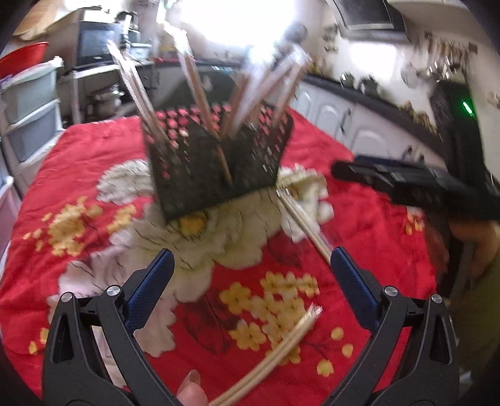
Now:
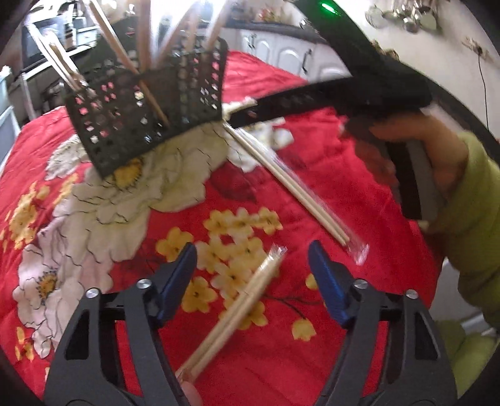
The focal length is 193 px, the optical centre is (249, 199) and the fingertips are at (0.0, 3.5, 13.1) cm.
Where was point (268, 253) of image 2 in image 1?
[307, 310]
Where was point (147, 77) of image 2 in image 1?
[224, 143]
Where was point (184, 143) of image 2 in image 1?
[245, 206]
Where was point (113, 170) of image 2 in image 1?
[178, 218]
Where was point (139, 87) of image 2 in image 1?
[216, 150]
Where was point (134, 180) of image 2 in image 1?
[198, 232]
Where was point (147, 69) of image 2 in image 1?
[226, 135]
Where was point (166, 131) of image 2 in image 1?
[229, 191]
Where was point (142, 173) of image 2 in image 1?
[206, 227]
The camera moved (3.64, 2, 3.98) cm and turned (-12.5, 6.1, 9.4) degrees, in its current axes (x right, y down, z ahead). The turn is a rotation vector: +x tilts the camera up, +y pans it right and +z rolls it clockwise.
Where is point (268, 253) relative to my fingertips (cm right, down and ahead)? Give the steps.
In image 1: (307, 310)
Lens distortion: too large to triangulate
Depth ≈ 13.7 cm
Right of the camera ≈ 1.4 cm
Down from the camera ≈ 4.0 cm
From the fingertips = (right, down, depth) - fingertips = (1.4, 4.0, 13.7) - (0.0, 3.5, 13.1) = (1.4, 0.5, 0.6) cm
Between the fingers? yes
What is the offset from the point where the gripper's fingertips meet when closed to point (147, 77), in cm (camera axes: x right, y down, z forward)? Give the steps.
In image 1: (224, 143)
Lens distortion: too large to triangulate
Depth ≈ 13.2 cm
Right of the camera ≈ -9.3 cm
Down from the camera ≈ -11.1 cm
From the fingertips = (right, down, depth) - fingertips = (-9.3, -11.1, 13.2) - (0.0, 3.5, 13.1) = (-9.3, -14.6, 0.1) cm
Between the fingers? no
